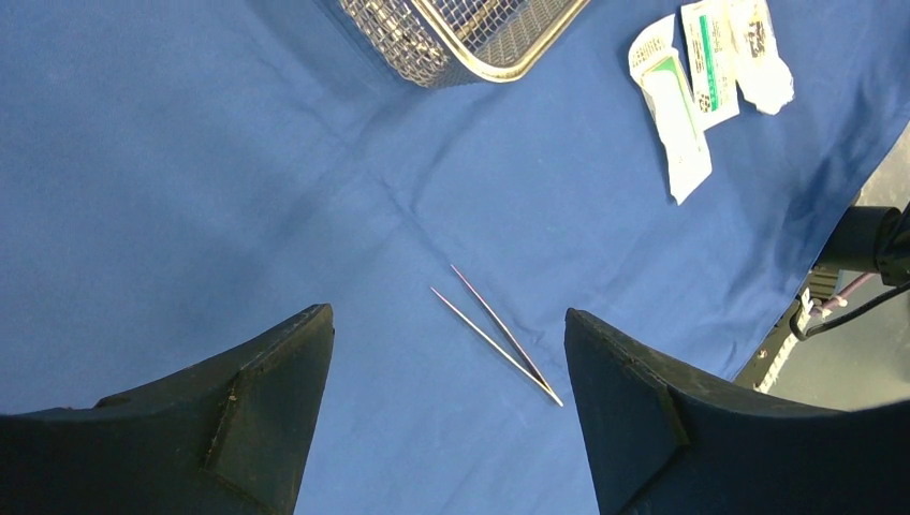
How much does the wrist need to advance for the fingertips to be even with the tweezers?
a) 9 centimetres
b) 6 centimetres
c) 15 centimetres
-> b)
Relative to my fingertips, how far to the side is the tweezers?
a) left: 6 centimetres
b) right: 6 centimetres
-> b)
What's the spacing between the jaw tips and the blue cloth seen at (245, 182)?
a) 9 centimetres
b) 6 centimetres
c) 12 centimetres
-> c)
